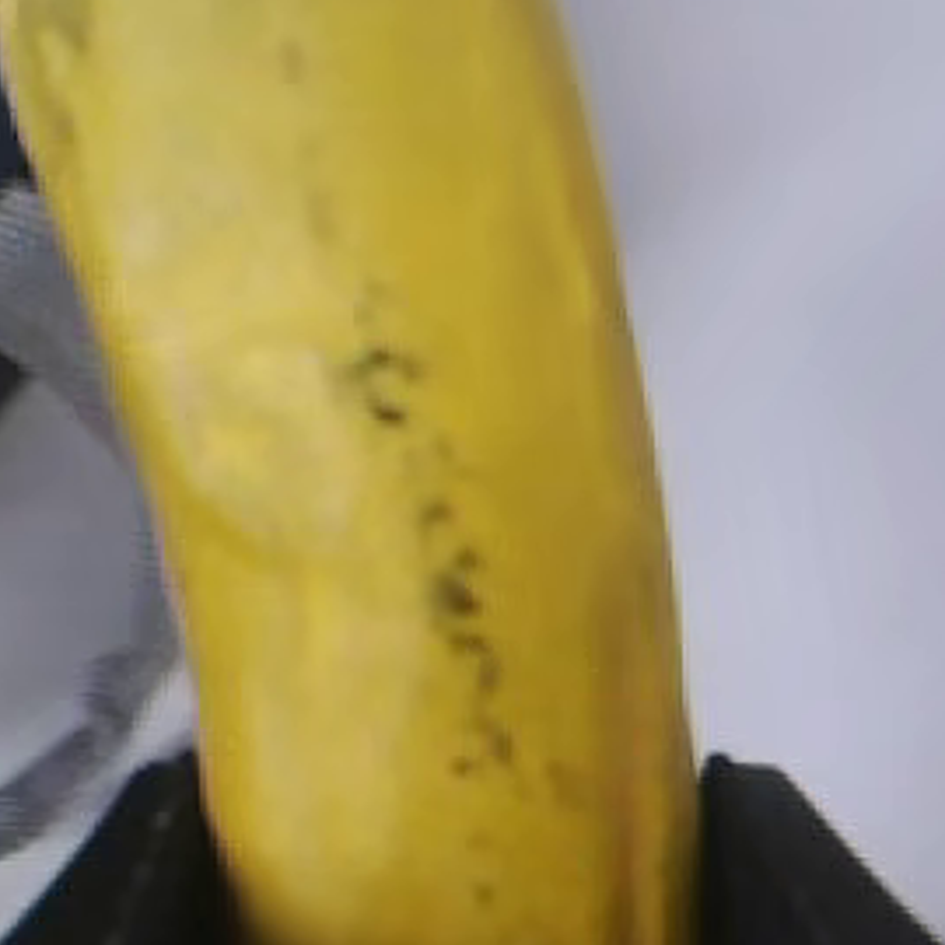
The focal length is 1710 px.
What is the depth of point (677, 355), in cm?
38.5
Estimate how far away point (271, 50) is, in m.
0.093
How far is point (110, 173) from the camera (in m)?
0.096
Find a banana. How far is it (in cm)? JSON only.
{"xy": [274, 26], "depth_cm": 9.3}
